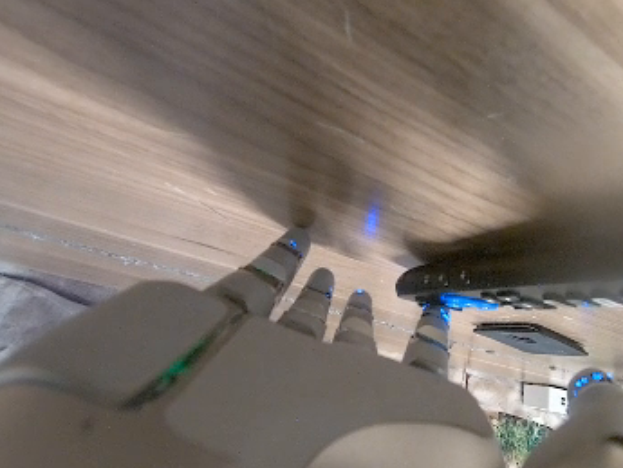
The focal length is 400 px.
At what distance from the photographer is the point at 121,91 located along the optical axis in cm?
9.3

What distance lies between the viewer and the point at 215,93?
0.084 m

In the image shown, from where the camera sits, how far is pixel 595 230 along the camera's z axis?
8.1cm

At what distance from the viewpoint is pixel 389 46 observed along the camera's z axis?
6.1 cm

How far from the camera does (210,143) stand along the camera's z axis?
102 millimetres

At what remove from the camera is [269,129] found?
0.294 ft

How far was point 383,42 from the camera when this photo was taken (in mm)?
60

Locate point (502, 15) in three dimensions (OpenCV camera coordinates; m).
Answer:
(0.026, -0.027, 0.050)

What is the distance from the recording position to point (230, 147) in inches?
3.96

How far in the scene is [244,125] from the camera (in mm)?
91
